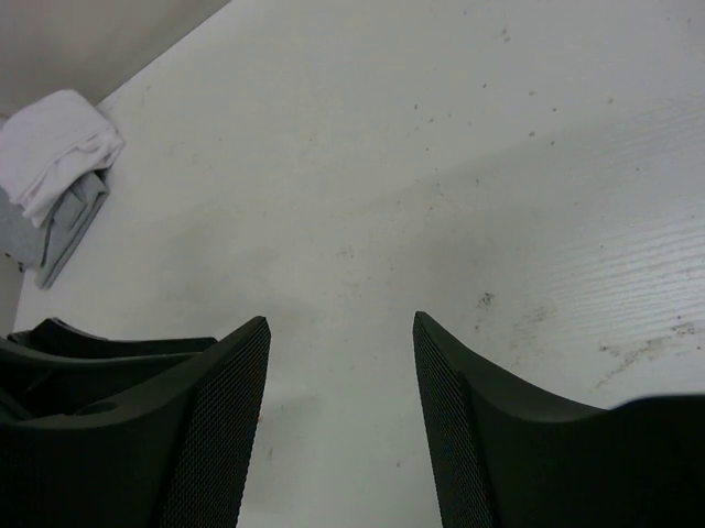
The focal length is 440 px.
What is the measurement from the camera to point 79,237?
59.6cm

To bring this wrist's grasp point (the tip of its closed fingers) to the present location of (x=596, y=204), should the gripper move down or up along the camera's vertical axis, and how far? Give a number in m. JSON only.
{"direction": "up", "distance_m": 0.055}

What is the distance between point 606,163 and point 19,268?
83.2 cm

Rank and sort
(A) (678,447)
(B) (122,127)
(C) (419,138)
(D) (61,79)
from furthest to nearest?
(D) (61,79) → (B) (122,127) → (C) (419,138) → (A) (678,447)

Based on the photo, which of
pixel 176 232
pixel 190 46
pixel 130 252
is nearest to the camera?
pixel 176 232

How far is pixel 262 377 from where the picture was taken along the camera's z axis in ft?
0.46

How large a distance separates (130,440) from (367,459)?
0.25 metres

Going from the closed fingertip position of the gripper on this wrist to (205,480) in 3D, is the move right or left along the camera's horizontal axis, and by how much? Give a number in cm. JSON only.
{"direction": "left", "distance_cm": 2.6}

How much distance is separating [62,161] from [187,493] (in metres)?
0.64

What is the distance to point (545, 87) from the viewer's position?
10.88 inches

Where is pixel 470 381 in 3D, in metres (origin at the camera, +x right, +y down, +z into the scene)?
(0.024, 0.023, 0.088)

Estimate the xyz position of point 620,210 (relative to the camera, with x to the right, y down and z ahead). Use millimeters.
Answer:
(146, -31, 235)

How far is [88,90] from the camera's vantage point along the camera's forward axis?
695 mm

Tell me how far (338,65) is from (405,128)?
11.1 cm

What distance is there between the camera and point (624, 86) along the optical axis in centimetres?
25.0

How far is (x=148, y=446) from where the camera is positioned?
2.57 inches

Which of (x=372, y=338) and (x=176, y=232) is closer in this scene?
(x=372, y=338)

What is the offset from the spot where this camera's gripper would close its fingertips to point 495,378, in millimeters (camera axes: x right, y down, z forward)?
(34, 4, -60)

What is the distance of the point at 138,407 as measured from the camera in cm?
7.5

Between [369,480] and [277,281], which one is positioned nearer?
[369,480]

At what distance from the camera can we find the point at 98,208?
591 millimetres

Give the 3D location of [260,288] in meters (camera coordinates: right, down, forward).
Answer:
(-0.081, 0.018, 0.375)

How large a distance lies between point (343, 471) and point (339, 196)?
20.4 cm

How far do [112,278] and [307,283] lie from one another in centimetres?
31.2

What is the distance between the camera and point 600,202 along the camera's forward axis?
0.24 meters

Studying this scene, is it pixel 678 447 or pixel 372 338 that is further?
pixel 372 338

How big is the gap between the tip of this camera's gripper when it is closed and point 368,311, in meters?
0.16
